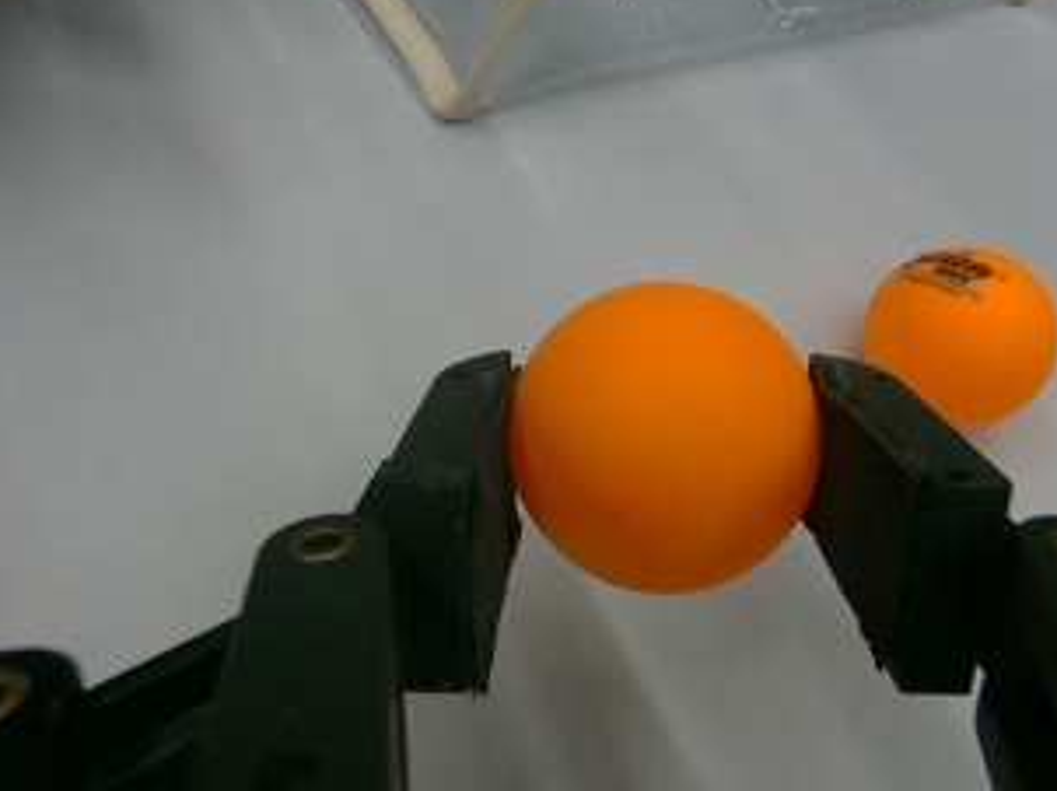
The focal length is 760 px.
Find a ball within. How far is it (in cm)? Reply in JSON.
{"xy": [960, 313], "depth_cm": 15.1}
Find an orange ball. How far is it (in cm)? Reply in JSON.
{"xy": [663, 428], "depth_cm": 7.1}
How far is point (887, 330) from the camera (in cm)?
16.3
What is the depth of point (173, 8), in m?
0.222
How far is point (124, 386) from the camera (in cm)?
15.3
